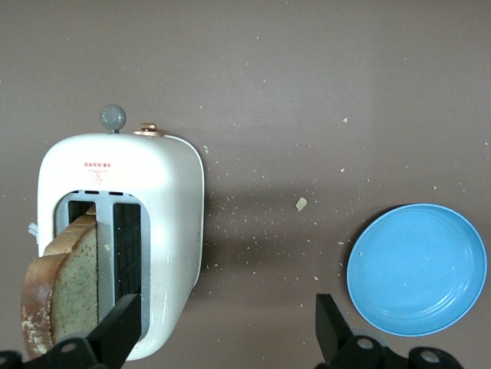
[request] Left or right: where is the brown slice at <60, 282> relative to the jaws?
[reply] Left
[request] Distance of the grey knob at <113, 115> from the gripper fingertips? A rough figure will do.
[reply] Around 203 mm
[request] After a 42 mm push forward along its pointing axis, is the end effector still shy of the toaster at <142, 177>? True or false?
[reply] True
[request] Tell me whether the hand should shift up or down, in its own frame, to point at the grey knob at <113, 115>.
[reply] Up
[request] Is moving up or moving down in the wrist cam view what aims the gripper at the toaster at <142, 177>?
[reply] Up
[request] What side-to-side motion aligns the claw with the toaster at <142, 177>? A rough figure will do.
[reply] Left: 83 mm
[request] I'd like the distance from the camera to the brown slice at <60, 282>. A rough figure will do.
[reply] Around 216 mm
